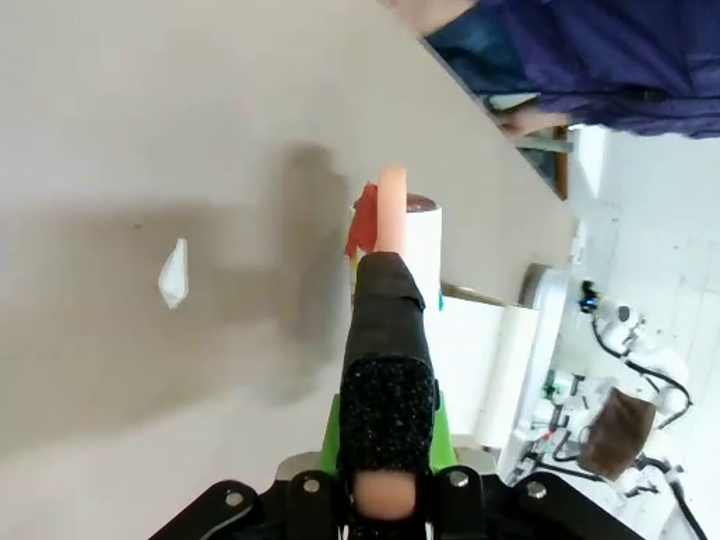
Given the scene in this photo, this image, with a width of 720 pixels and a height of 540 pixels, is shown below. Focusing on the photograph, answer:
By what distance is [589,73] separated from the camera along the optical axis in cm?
50.6

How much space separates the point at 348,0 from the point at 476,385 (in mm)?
270

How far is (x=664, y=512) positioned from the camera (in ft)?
9.898

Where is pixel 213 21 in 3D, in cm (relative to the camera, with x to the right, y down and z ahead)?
(-5.5, -9.3, 17.0)

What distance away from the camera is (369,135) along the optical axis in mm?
282

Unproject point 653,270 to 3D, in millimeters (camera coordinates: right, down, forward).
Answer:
(2167, 14, 3319)

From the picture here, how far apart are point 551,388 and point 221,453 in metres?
2.318

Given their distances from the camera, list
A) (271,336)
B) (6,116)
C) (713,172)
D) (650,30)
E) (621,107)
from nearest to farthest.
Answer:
(6,116)
(271,336)
(650,30)
(621,107)
(713,172)

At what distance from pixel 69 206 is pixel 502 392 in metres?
0.308

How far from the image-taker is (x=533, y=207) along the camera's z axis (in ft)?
2.263

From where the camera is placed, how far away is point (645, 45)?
0.443 metres

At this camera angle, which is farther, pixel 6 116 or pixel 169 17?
pixel 169 17

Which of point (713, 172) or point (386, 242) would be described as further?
point (713, 172)

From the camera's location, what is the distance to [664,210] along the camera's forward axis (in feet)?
10.738

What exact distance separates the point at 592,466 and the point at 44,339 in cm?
95.0

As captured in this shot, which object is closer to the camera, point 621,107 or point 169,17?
point 169,17

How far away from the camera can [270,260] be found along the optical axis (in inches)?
9.12

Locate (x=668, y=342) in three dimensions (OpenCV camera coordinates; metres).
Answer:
(2.267, 0.536, 3.226)

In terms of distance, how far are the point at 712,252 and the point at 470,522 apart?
3.922 meters

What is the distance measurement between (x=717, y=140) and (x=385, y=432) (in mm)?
4061

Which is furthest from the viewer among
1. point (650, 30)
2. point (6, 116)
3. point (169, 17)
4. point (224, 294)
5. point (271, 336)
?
point (650, 30)

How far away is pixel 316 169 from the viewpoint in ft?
0.811

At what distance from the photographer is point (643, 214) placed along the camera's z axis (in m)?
3.367
